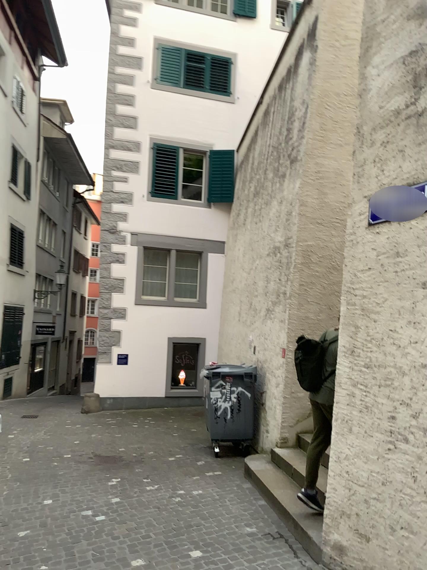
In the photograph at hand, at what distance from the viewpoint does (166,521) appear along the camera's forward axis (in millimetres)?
4469

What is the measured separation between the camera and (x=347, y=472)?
11.4 feet

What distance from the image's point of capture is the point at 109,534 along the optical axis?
4.24 metres

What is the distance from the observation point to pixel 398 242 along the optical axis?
3316 mm

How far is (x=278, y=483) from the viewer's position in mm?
4719

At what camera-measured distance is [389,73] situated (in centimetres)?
361

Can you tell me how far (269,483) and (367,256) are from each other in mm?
2571

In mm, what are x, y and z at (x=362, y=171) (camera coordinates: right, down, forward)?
(1172, -884, 3760)

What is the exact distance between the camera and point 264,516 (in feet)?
14.7

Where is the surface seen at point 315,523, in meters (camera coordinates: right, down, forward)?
(0.85, 2.01, 3.99)

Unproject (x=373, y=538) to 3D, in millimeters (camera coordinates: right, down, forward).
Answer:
(1064, 1706, 3176)

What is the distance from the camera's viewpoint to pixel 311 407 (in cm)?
439

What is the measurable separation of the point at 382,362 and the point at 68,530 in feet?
10.5

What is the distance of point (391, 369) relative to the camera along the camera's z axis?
3.22m
